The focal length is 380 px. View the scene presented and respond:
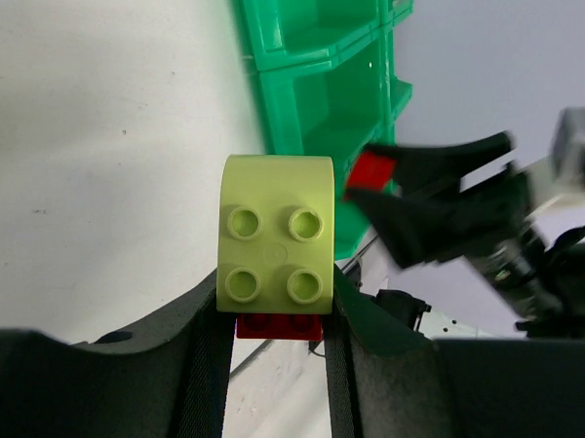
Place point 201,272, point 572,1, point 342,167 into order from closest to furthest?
point 201,272 < point 342,167 < point 572,1

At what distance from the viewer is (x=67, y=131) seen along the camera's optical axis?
23.5 centimetres

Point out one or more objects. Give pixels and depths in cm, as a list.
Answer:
- pale yellow-green lego (277, 231): 10.5 cm
- red lego (279, 326): 11.8 cm

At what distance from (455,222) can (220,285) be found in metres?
0.22

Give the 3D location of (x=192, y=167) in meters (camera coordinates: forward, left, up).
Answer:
(0.331, 0.087, 0.044)

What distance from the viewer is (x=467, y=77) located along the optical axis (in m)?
0.70

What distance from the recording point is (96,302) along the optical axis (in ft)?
0.89

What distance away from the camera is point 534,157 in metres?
0.69

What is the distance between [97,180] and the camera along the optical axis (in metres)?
0.26

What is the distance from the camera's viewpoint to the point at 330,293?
0.350ft

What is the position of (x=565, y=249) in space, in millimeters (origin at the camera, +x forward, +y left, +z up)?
(294, -213, -24)

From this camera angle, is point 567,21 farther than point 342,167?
Yes

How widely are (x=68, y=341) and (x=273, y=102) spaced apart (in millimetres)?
259

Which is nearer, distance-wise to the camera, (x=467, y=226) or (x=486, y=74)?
(x=467, y=226)

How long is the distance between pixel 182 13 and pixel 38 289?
224 millimetres

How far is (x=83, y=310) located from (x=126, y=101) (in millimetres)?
149

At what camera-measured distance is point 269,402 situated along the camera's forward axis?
523 millimetres

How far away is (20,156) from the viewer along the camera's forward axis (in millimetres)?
214
